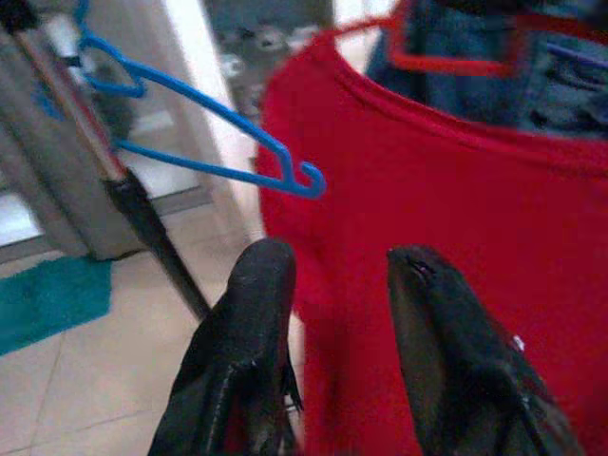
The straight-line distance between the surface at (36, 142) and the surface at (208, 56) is 54.0 cm.
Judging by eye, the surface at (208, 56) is 73.9 cm from the camera.
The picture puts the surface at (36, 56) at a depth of 25.1 cm.
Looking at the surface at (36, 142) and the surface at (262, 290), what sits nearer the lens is the surface at (262, 290).
